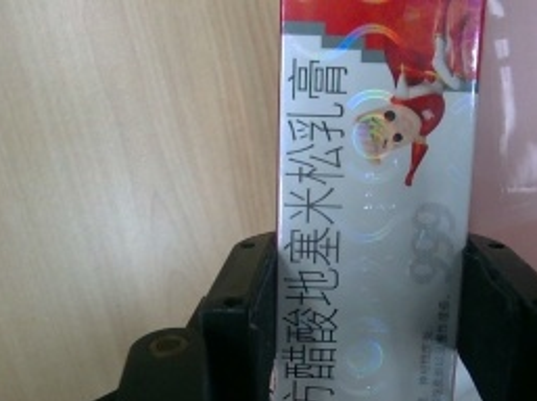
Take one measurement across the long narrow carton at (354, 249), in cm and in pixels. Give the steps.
Real span ≈ 3.7 cm
Edges: (277, 248), (457, 251)
Span in pixels = √((457 - 277)² + (251 - 248)²) = 180 px
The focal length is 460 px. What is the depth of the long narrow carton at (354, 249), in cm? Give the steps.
Depth = focal length · real span / span in pixels = 460 · 3.7 / 180 = 9.5 cm
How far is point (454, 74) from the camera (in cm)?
8.9
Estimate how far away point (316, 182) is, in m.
0.09
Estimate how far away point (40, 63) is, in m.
0.25
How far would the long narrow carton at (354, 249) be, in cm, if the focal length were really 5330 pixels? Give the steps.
Depth = focal length · real span / span in pixels = 5330 · 3.7 / 180 = 109.6 cm
